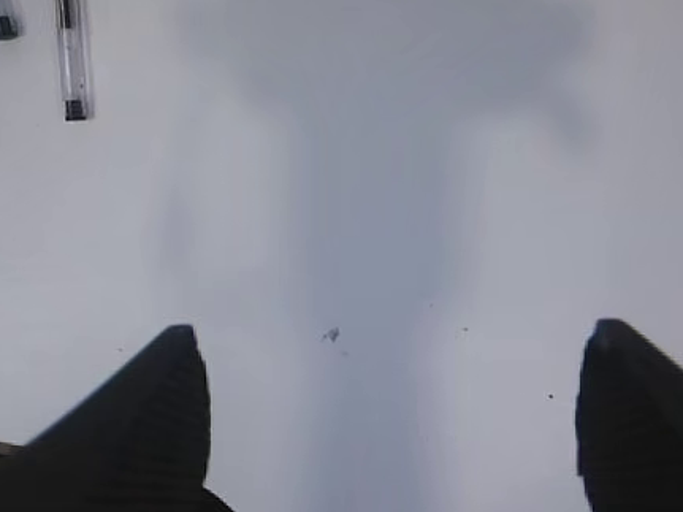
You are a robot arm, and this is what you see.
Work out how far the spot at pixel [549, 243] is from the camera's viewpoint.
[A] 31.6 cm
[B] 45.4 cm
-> [A]
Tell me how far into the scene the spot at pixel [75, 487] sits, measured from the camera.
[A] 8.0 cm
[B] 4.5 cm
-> [A]
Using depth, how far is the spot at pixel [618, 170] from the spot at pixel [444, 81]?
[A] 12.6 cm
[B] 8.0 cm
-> [B]
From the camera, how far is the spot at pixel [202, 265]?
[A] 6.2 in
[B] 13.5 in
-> [B]
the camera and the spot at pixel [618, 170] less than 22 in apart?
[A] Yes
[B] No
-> [A]
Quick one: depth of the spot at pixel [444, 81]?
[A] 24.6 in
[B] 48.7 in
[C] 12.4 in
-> [C]
